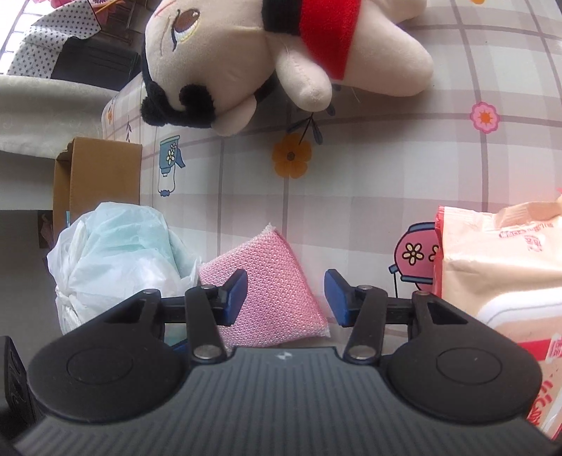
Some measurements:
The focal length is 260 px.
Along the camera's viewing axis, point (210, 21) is 12 centimeters out.
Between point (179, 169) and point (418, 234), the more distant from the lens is point (179, 169).
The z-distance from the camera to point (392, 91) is 15 centimeters.
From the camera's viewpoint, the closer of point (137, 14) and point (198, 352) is point (198, 352).
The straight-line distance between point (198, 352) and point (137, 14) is 201 centimeters.
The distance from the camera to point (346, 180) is 18 centimeters.
